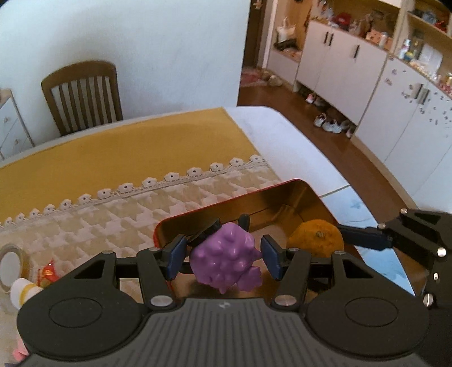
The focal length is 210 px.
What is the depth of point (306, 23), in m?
1.67
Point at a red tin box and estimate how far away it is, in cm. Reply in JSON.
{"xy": [263, 205], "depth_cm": 25.1}
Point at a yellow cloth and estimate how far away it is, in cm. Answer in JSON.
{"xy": [113, 150], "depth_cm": 33.2}
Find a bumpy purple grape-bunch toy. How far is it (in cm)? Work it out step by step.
Location: (226, 258)
Edges: (195, 278), (255, 248)
Apparent size = √((255 - 195)² + (278 - 248)²) = 67 px
True size ≈ 4.6 cm
Distance from the camera = focal length × true size / apparent size = 210 × 4.6 / 67 = 14.4 cm
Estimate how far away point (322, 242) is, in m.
0.14
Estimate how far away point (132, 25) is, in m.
0.67
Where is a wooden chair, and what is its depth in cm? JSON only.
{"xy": [82, 96], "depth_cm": 77.5}
